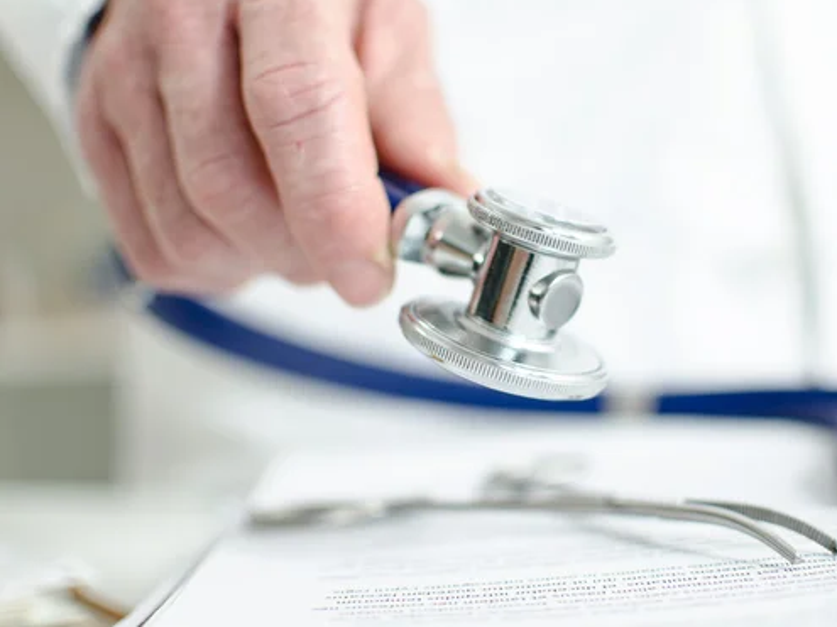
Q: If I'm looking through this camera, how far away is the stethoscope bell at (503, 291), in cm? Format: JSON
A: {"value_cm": 30.6}
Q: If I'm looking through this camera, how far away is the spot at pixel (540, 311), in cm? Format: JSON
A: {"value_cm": 30.5}
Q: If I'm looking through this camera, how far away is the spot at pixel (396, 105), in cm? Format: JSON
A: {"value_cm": 34.7}
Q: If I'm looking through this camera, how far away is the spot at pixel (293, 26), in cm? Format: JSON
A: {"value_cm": 32.4}
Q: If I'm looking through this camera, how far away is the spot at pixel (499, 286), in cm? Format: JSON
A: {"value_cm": 30.6}
